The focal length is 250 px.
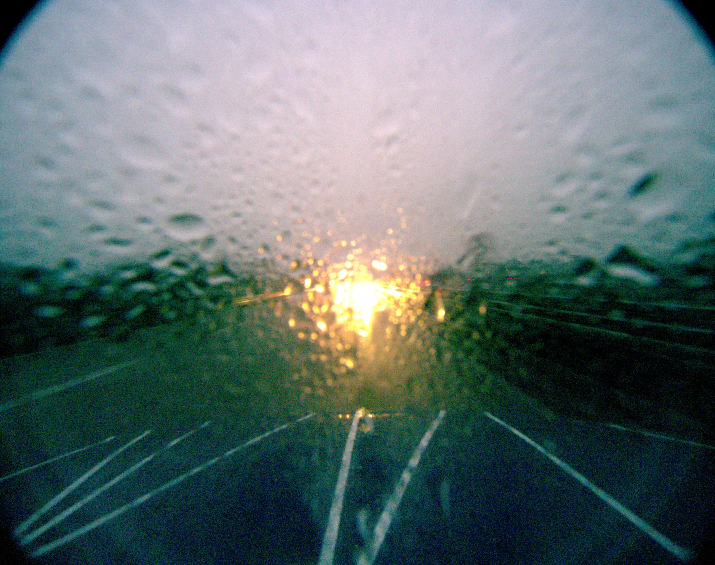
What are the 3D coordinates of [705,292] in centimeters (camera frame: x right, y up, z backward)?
(1717, -36, -1244)

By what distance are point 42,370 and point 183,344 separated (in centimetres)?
261

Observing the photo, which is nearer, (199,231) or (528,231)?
(528,231)

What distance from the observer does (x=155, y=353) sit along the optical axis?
21.1 ft

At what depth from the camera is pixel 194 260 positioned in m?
24.1

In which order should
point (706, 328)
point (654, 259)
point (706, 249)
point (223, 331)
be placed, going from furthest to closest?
point (654, 259)
point (706, 249)
point (223, 331)
point (706, 328)

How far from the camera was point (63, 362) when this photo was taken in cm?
593

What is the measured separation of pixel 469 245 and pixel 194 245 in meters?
25.8

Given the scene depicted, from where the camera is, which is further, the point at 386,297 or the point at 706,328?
the point at 386,297

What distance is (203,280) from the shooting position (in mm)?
20543

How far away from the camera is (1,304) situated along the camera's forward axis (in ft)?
34.3

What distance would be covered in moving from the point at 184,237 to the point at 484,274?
2683cm

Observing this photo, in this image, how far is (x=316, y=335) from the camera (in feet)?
25.7

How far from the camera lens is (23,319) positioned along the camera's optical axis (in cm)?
1076

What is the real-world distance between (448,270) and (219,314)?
13079 millimetres

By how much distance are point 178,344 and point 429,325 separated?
26.2 feet

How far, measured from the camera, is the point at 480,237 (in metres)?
7.79

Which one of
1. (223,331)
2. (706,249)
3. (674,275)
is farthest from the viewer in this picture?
(706,249)

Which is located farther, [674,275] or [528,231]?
[674,275]

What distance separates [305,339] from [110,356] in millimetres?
4762

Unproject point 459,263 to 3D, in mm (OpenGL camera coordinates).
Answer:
(3229, 684, -8031)

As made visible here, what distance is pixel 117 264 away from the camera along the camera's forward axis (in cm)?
1920

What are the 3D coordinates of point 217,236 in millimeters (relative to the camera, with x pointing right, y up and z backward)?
(-13625, 4690, -24226)
